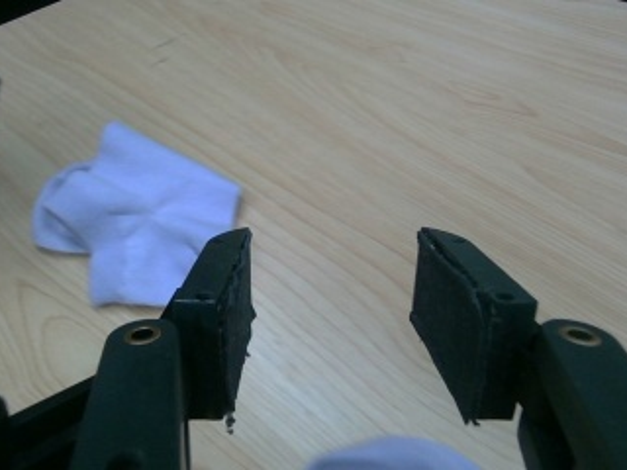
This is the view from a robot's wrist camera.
Is the spot at (598, 306) less than 46 cm out from the lens? (yes/no)
=> Yes.
How far does the camera sit from the spot at (302, 112) (centimetres)?
=> 28.2 cm.
In terms of depth, which comes first from the camera: the spot at (161, 202) or the spot at (283, 449)?
=> The spot at (283, 449).
For the log: distance between the spot at (161, 202) and the spot at (598, 306) (centimetres)?
=> 21.5 cm.
Where along the depth axis is the spot at (169, 173), counting from the camera (centimetres)?
=> 22.8 cm.
the camera and the spot at (292, 298) less than 30 cm apart? (yes/no)
=> Yes.
Depth to the spot at (312, 275), please. [centimetres]
=> 20.5 cm.
